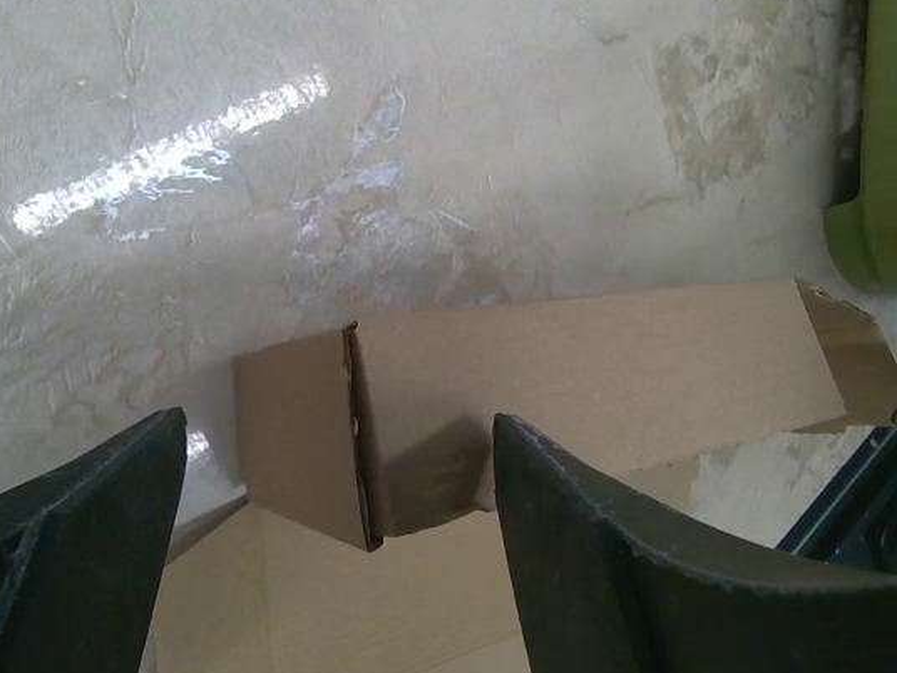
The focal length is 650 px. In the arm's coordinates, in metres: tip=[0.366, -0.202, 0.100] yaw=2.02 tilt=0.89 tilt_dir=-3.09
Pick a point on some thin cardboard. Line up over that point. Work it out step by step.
Thin cardboard: at (363, 417)
Spot straight below the gripper: (320, 415)
Error right in the picture ≈ 0.005 m
Error up in the picture ≈ 0.001 m
Picture right, in the arm's axes = (cos(yaw), sin(yaw)) = (cos(2.02), sin(2.02)) = (-0.434, 0.901)
Picture up, in the arm's axes = (-sin(yaw), cos(yaw)) = (-0.901, -0.434)
Move = error right · picture right + error up · picture up = 0.005 · (-0.434, 0.901) + 0.001 · (-0.901, -0.434) = (-0.003, 0.004) m
Target = tip + move = (0.366, -0.202) + (-0.003, 0.004) = (0.363, -0.198) m
Distance to move = √((-0.003)² + 0.004²) = 0.005 m
Lined up already (within 0.02 m)? 0.005 < 0.02, so yes
